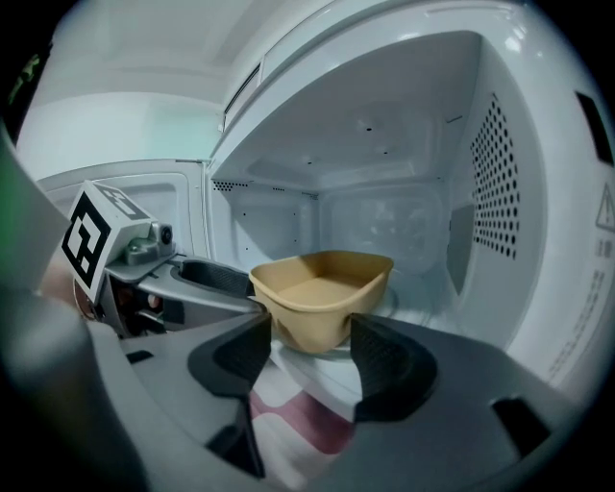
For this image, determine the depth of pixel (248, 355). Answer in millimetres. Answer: 65
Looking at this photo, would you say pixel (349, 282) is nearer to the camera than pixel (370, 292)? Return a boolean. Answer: False
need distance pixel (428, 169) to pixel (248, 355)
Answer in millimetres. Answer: 289
